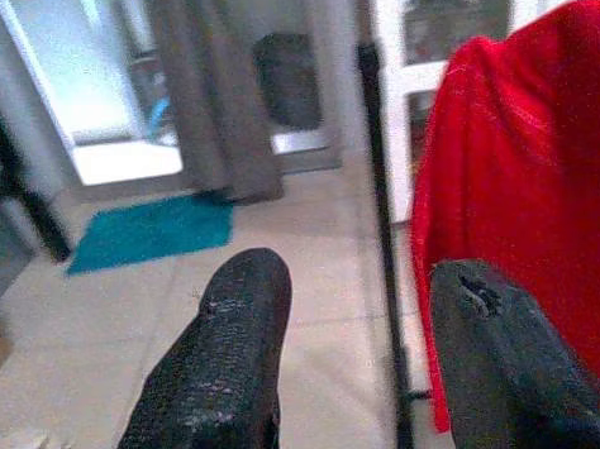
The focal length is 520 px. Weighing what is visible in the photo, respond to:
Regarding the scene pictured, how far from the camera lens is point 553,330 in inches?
2.75

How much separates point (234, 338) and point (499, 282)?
41 millimetres

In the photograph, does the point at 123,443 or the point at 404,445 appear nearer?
the point at 123,443

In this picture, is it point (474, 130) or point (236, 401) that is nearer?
point (236, 401)

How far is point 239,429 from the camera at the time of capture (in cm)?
5.9

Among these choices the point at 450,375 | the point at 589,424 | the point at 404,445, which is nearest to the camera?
the point at 589,424

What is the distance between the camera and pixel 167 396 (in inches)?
2.43

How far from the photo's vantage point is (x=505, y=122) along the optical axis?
1.055 feet

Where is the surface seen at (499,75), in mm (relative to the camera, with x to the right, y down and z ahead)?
(124, -93, 319)

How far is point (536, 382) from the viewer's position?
2.44 inches

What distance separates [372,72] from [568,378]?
59.7 centimetres

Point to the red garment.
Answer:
[580, 238]

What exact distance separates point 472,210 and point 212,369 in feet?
1.047

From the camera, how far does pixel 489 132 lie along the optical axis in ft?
1.088

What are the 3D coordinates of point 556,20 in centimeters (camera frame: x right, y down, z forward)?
(14.3, -11.4, 28.6)

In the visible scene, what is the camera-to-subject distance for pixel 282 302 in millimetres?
84

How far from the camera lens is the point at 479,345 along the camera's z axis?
72 millimetres
